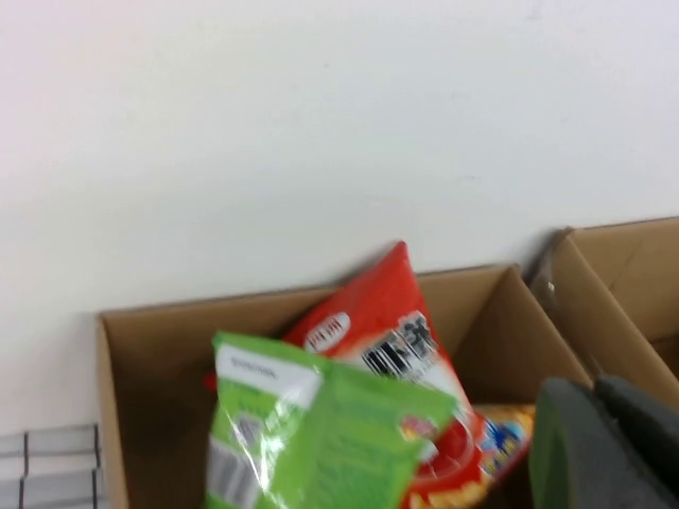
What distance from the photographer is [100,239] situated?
0.380 meters

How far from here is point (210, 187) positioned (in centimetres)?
37.3

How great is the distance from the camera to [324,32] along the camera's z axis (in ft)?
1.051

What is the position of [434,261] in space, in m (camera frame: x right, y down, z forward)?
(0.076, -0.001, 0.490)

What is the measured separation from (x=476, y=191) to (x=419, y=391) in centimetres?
16.3

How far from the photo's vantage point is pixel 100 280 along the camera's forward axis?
1.327 feet

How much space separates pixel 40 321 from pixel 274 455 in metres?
0.185

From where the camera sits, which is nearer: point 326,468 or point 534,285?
point 326,468

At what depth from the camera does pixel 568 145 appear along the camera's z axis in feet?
1.434

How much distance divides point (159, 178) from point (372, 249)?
16.4cm

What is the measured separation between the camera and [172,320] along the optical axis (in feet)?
1.413

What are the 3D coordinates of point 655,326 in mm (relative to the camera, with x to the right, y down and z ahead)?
(322, 63, 651)

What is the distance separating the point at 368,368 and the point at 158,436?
0.639 feet

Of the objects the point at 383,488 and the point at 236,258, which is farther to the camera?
the point at 236,258

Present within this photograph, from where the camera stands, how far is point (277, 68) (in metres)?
0.328

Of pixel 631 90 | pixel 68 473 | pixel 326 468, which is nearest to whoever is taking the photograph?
pixel 326 468

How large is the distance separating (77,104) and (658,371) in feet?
1.238

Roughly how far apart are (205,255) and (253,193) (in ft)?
0.189

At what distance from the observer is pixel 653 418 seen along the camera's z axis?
0.094 meters

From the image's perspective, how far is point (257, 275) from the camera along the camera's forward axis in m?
0.442

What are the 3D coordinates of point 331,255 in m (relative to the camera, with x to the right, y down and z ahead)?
(-0.003, -0.006, 0.450)

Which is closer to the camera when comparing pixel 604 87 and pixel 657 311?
pixel 604 87

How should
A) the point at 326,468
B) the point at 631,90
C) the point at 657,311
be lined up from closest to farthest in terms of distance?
1. the point at 326,468
2. the point at 631,90
3. the point at 657,311
